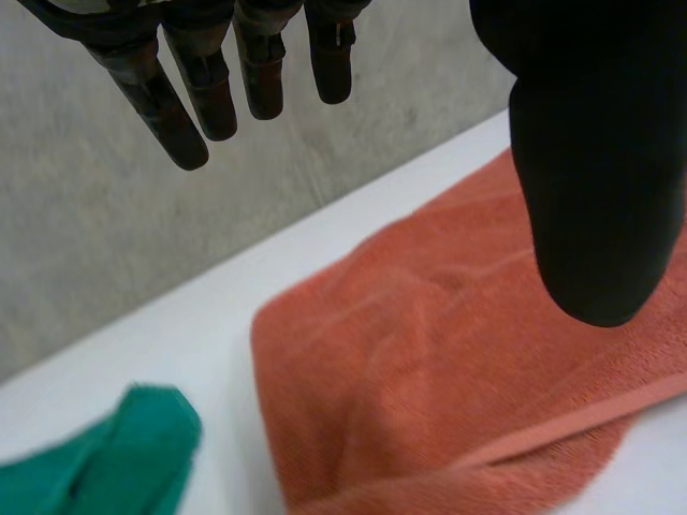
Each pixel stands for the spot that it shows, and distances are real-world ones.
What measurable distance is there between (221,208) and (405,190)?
0.925 feet

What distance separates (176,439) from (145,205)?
0.362 m

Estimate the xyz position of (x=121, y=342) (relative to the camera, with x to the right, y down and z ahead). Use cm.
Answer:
(-28.9, 10.6, 54.4)

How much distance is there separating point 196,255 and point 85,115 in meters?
0.232

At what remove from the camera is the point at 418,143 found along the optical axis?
0.761 meters

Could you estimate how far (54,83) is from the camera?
498 millimetres

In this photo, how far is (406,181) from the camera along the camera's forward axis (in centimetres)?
68.5

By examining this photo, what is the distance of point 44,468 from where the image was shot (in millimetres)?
339

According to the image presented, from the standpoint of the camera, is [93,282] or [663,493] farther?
[93,282]

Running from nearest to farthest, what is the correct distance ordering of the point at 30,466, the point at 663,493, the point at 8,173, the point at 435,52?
the point at 663,493 < the point at 30,466 < the point at 8,173 < the point at 435,52

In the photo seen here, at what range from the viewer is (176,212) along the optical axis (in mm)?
606

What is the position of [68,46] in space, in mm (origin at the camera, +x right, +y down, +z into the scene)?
(-327, -254, 493)

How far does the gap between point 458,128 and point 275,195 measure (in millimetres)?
380

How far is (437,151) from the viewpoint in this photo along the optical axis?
2.473ft

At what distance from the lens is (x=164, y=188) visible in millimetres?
587

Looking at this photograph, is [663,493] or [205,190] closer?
[663,493]

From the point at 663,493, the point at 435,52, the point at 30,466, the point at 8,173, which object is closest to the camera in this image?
the point at 663,493

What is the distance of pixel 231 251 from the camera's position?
65.7cm

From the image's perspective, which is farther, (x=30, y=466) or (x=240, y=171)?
(x=240, y=171)

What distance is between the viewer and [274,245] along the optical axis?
64.5cm

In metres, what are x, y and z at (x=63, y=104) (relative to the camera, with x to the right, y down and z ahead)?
(-0.341, -0.191, 0.508)

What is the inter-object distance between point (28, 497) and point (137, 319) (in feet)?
0.958

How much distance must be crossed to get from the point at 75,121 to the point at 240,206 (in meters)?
0.234
